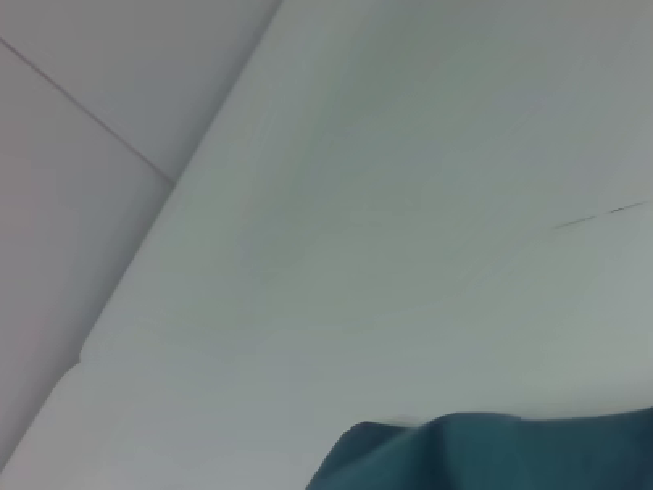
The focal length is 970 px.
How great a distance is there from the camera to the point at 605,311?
0.41 m

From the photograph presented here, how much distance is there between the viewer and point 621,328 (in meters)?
0.39

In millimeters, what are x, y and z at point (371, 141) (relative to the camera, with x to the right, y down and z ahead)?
(33, -75, 704)

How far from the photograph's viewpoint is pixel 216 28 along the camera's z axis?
109.8cm

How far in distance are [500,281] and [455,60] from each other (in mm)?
259

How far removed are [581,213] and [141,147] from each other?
0.64 metres

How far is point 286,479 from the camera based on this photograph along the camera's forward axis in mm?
502

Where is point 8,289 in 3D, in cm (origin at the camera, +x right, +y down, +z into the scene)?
(-28.9, 4.1, 90.1)

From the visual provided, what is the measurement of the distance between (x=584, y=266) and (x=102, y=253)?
2.061ft

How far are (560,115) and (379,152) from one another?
0.17m

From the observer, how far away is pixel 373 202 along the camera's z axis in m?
0.64

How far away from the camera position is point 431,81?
69.4 cm

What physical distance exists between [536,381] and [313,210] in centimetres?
32.0

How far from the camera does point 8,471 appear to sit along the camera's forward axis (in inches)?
32.77

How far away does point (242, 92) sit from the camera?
3.417ft

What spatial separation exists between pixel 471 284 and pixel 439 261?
4.1cm

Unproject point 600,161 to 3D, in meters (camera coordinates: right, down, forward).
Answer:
(0.134, -0.041, 0.478)

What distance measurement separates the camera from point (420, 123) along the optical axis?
2.178 ft

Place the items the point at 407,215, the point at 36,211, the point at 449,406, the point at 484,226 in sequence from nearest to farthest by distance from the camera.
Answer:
the point at 449,406, the point at 484,226, the point at 407,215, the point at 36,211

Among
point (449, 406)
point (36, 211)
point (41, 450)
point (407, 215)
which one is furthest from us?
point (36, 211)

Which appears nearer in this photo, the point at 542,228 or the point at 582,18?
the point at 542,228

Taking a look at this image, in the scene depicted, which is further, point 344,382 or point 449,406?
point 344,382

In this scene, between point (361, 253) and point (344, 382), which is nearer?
point (344, 382)
